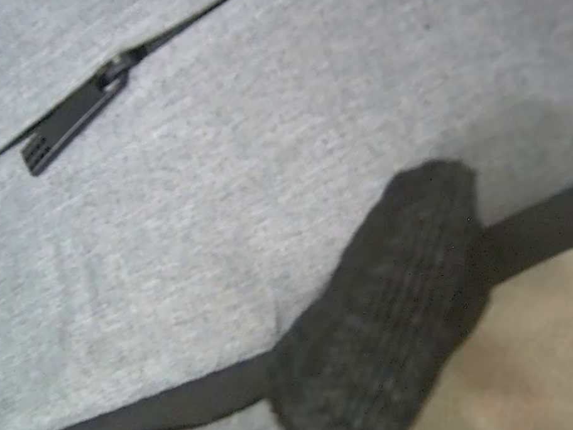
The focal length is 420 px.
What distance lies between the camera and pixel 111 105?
0.380ft

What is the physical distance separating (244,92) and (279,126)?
0.039ft

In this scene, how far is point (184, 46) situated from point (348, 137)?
0.155 ft

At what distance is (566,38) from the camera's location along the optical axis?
7.8 cm

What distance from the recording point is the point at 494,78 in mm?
82

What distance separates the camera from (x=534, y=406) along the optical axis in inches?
3.80

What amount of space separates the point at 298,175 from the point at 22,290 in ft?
0.293

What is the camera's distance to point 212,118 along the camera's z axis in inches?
4.07

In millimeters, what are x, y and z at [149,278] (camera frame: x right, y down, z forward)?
(-33, 15, 110)

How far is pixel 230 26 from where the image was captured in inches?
4.01

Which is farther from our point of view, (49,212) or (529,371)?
(49,212)

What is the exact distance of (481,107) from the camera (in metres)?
0.083

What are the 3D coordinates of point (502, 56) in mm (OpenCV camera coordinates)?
(45, -30, 81)

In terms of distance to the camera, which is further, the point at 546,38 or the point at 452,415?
the point at 452,415

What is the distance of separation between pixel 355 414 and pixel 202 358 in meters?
0.039

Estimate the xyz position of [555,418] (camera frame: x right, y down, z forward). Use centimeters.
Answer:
(6.4, 4.5, 9.5)

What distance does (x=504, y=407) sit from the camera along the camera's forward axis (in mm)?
99

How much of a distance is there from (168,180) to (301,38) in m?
0.045

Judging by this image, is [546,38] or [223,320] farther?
[223,320]

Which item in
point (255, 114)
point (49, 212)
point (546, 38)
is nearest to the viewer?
point (546, 38)

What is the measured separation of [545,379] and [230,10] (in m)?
0.112

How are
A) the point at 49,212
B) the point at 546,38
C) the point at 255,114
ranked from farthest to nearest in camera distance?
the point at 49,212, the point at 255,114, the point at 546,38

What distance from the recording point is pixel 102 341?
0.383 ft
